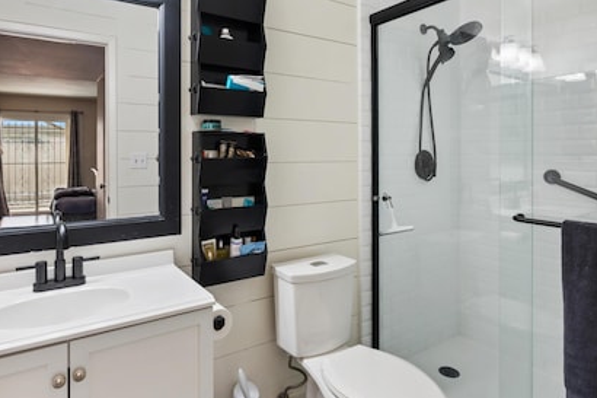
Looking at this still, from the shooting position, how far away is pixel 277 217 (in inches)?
70.7

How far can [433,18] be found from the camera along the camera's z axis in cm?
189

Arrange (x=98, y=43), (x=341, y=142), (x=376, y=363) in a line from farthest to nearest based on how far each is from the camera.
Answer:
(x=341, y=142)
(x=376, y=363)
(x=98, y=43)

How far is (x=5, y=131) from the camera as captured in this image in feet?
3.97

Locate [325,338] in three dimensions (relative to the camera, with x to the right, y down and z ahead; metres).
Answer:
(0.11, 0.59, 1.74)

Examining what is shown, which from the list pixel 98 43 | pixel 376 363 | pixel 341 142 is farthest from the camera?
pixel 341 142

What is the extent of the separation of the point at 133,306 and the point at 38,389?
27 cm

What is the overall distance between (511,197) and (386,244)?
65 centimetres

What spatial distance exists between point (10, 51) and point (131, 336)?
1027 millimetres

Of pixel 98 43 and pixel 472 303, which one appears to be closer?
pixel 98 43

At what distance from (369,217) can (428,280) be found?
1.57ft

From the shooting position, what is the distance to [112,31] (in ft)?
4.40

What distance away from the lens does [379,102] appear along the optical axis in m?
2.06

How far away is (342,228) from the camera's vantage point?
204 cm

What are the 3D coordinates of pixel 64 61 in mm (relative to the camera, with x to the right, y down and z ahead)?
(-853, -500, 1288)

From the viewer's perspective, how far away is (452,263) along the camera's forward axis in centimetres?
226

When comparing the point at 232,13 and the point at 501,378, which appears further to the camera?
the point at 501,378

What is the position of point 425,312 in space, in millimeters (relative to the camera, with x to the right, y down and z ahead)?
(684, 603, 2202)

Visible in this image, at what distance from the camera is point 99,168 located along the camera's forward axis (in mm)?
1381

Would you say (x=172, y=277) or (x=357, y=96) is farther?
(x=357, y=96)

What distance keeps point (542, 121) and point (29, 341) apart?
1.99 metres

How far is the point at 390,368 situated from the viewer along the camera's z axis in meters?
1.56

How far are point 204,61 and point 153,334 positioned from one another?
3.24ft
